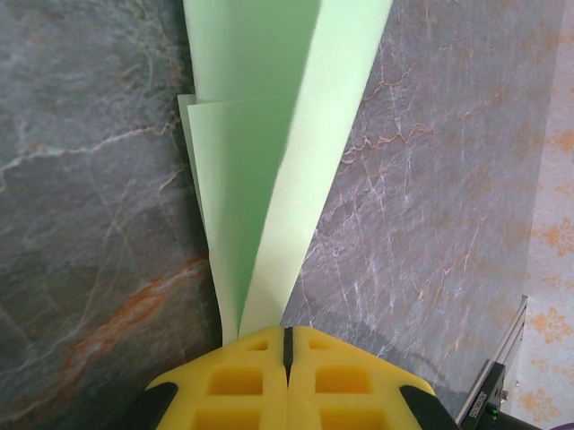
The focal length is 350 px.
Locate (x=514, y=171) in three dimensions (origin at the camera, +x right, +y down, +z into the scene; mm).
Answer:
(221, -42, 334)

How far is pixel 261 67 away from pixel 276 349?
5.8 cm

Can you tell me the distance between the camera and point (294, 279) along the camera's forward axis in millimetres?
88

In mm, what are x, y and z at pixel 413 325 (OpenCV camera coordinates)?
(67, 56, 180)

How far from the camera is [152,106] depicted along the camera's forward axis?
0.205ft

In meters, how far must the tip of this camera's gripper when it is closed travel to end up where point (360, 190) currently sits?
0.057

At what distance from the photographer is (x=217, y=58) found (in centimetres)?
6.4

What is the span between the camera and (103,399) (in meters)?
0.063

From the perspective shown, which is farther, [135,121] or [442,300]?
[442,300]

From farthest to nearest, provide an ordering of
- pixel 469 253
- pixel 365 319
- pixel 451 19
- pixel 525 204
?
pixel 525 204, pixel 469 253, pixel 451 19, pixel 365 319

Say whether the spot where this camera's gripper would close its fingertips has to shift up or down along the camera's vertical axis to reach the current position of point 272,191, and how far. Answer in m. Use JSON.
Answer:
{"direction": "up", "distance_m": 0.040}

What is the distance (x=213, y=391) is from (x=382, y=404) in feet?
0.106

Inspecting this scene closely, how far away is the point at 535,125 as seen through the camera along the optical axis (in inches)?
15.64

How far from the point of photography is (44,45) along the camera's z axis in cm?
5.0

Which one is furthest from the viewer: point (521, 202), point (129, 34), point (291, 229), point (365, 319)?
point (521, 202)

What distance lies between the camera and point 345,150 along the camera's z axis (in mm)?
111

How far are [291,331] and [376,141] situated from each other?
0.243 feet

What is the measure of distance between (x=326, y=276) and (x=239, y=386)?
0.163 feet

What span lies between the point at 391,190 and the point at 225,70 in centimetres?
9.3

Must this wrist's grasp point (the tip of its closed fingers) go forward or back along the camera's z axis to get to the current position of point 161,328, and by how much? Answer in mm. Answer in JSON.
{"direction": "back", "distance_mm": 23}

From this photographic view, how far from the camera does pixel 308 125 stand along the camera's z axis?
7.2 centimetres

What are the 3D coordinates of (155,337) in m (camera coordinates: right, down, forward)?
(-0.025, 0.024, 0.069)

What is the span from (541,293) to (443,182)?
509 millimetres

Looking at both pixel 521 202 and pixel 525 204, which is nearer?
pixel 521 202

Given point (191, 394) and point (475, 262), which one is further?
point (475, 262)

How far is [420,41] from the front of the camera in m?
0.142

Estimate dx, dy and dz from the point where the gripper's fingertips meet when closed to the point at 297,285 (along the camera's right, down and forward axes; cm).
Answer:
(0.3, -1.5, 0.8)
